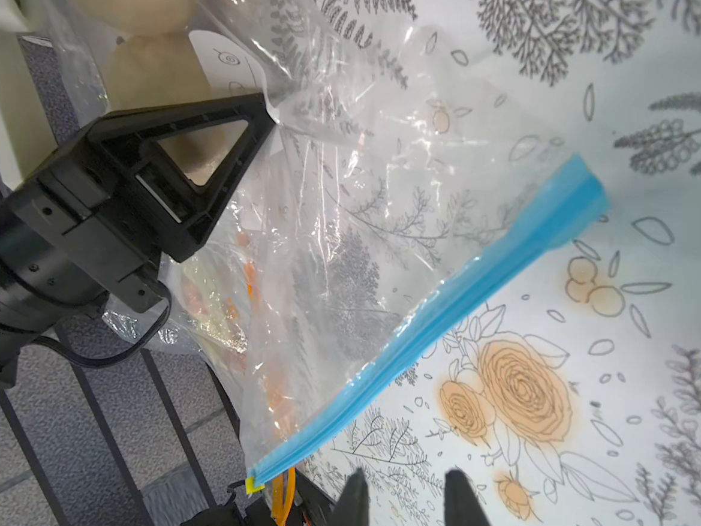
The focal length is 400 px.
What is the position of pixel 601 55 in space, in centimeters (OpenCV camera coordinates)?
(5.7, -4.4, 8.5)

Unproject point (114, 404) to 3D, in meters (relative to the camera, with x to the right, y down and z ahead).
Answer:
(-0.387, 0.221, 0.729)

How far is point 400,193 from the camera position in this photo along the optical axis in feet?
0.531

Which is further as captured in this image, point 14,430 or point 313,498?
point 14,430

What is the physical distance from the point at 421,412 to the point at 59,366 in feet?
2.312

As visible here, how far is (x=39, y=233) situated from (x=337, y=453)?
0.258 m

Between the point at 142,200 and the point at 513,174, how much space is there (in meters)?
0.178

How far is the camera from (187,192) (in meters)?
0.220

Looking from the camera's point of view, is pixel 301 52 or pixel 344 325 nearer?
pixel 301 52

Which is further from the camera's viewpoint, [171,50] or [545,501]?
[171,50]

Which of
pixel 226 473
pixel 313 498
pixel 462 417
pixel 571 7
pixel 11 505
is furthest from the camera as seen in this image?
pixel 226 473

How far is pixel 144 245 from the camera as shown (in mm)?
207

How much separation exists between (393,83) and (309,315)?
182 mm

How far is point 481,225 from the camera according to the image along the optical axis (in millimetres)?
132

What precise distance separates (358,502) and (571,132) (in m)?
0.095

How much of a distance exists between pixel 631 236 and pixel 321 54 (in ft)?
0.464

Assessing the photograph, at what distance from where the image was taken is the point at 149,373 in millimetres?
757

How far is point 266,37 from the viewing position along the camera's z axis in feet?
0.691

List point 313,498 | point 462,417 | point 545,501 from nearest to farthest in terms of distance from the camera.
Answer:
point 545,501 → point 462,417 → point 313,498

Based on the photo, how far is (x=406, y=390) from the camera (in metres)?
0.212

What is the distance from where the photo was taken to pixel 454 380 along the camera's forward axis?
17.3 centimetres

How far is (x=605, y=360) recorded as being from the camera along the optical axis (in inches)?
4.25

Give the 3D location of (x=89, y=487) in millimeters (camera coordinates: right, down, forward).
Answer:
(-409, 335, 700)
